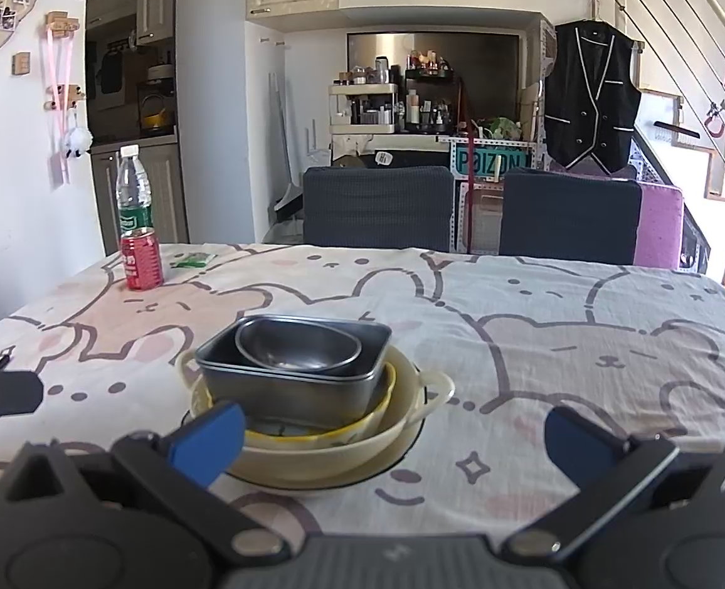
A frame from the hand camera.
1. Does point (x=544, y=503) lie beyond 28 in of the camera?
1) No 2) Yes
1) No
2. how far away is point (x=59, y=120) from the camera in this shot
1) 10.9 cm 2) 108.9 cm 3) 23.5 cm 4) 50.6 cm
2) 108.9 cm
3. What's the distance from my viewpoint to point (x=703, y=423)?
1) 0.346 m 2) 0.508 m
1) 0.346 m
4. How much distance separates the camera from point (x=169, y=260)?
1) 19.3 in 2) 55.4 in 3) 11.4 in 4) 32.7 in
4) 32.7 in
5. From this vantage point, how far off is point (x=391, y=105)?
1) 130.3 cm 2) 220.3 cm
2) 220.3 cm
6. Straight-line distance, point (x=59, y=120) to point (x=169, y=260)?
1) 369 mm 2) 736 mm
2) 736 mm
